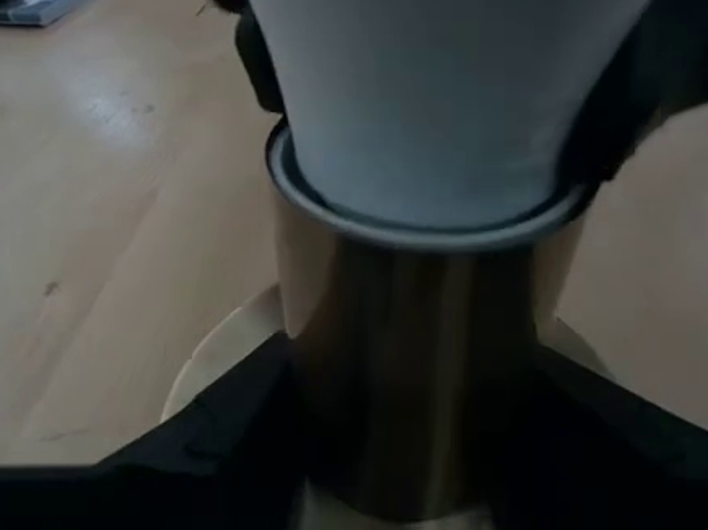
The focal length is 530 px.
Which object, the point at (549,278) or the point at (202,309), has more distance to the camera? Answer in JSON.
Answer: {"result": "point at (202,309)"}
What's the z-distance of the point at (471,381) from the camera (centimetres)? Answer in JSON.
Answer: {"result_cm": 6.8}
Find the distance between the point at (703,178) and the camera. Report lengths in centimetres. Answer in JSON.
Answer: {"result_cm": 18.5}
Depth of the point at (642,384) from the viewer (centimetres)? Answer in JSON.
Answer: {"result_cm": 12.4}
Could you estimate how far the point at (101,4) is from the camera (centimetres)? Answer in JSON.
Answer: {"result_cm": 32.1}
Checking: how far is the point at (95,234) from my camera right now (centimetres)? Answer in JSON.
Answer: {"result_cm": 16.6}
